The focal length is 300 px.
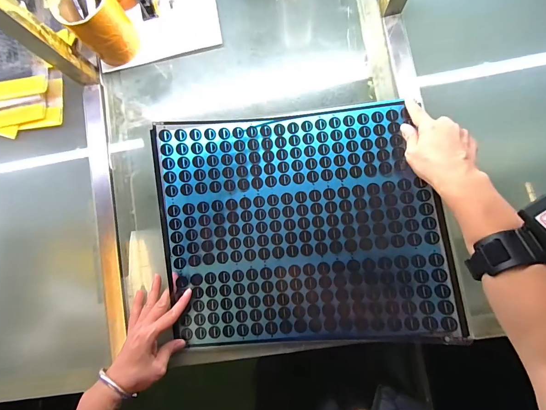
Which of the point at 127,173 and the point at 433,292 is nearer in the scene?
the point at 433,292

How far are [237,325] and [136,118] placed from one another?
378mm

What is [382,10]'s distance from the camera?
474 mm

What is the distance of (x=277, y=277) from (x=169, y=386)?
1.233m

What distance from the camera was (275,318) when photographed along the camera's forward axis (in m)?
0.445

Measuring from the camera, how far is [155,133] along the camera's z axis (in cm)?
42.2

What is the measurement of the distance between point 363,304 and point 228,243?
0.710 ft

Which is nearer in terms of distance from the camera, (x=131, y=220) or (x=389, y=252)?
(x=389, y=252)

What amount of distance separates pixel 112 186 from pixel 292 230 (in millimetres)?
306

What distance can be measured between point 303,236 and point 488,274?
0.745ft

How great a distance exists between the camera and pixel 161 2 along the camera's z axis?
497 mm

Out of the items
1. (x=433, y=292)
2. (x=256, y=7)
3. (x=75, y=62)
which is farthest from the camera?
(x=256, y=7)

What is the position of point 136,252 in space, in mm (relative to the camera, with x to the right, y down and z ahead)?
(-225, 78, 484)

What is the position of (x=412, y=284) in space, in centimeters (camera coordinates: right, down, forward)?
(19.0, 10.9, 41.1)

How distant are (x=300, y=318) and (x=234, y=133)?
0.976 ft

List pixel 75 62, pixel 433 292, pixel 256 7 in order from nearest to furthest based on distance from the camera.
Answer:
1. pixel 433 292
2. pixel 75 62
3. pixel 256 7

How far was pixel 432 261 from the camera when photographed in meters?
0.408

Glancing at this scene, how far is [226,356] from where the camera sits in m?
0.463

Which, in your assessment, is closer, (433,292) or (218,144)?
(433,292)

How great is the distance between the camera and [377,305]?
422mm

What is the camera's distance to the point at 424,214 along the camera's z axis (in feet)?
1.382

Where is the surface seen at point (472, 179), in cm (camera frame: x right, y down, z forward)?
(22.3, -2.8, 33.8)

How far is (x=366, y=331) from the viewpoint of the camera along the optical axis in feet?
1.386
